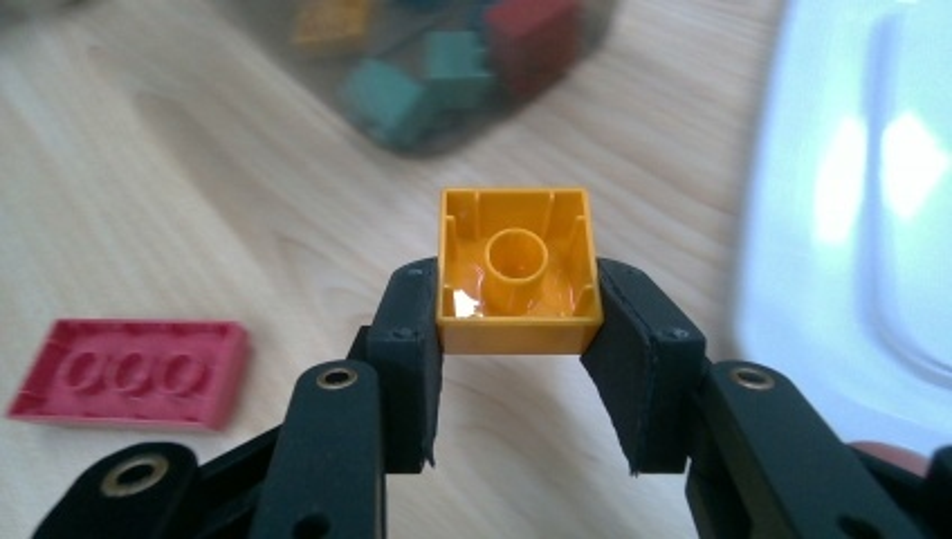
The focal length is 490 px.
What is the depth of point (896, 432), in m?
0.12
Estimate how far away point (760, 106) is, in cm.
18.9
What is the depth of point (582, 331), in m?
0.09
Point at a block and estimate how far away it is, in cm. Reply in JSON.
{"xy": [144, 373], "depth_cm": 14.6}
